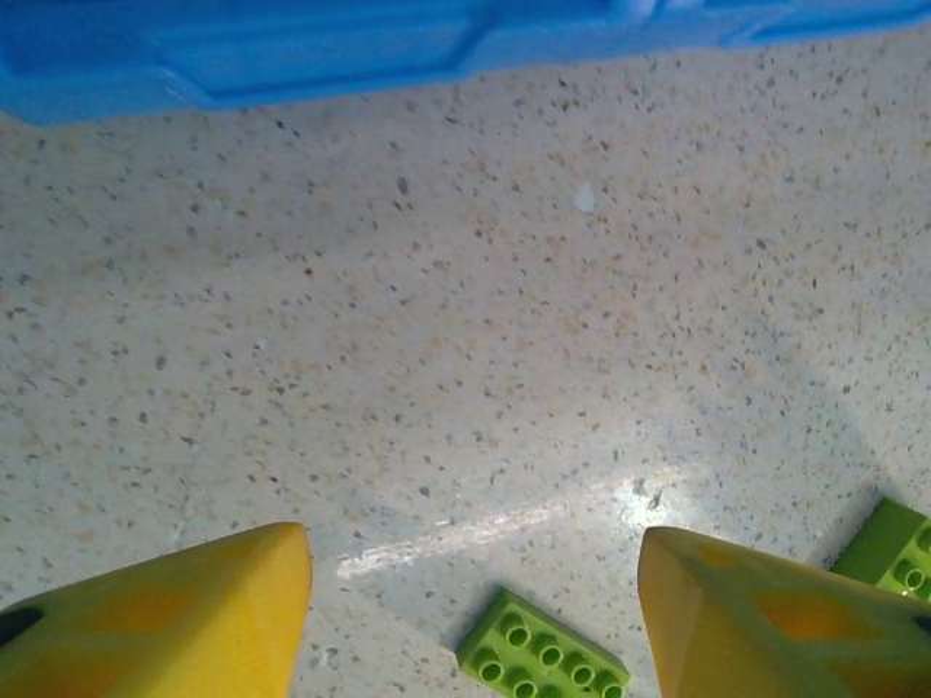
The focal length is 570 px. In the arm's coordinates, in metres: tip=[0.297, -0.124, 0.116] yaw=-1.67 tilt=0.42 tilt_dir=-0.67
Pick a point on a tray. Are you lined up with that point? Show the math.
Tray: pixel (291, 58)
Where the gripper would land: (402, 412)
Error right in the image: about -0.030 m
Error up in the image: about 0.099 m
Image right, in the arm's axes = (cos(yaw), sin(yaw)) = (cos(-1.67), sin(-1.67)) = (-0.099, -0.995)
Image up, in the arm's axes = (-sin(yaw), cos(yaw)) = (0.995, -0.099)
Move = error right * image right + error up * image up = -0.030 * (-0.099, -0.995) + 0.099 * (0.995, -0.099) = (0.101, 0.020) m
New position = tip + move = (0.297, -0.124) + (0.101, 0.020) = (0.398, -0.104) m
Length of the move = sqrt(0.101^2 + 0.020^2) = 0.103 m
Lined up (within 0.02 m)? 0.103 >= 0.02, so no
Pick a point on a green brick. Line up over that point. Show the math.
Green brick: pixel (543, 658)
Where the gripper would land: (402, 412)
Error right in the image: about 0.050 m
Error up in the image: about -0.095 m
Image right, in the arm's axes = (cos(yaw), sin(yaw)) = (cos(-1.67), sin(-1.67)) = (-0.099, -0.995)
Image up, in the arm's axes = (-sin(yaw), cos(yaw)) = (0.995, -0.099)
Move = error right * image right + error up * image up = 0.050 * (-0.099, -0.995) + (-0.095) * (0.995, -0.099) = (-0.099, -0.040) m
New position = tip + move = (0.297, -0.124) + (-0.099, -0.040) = (0.198, -0.164) m
Length of the move = sqrt((-0.099)^2 + (-0.040)^2) = 0.107 m
Lined up before moving (within 0.02 m)? 0.107 >= 0.02, so no
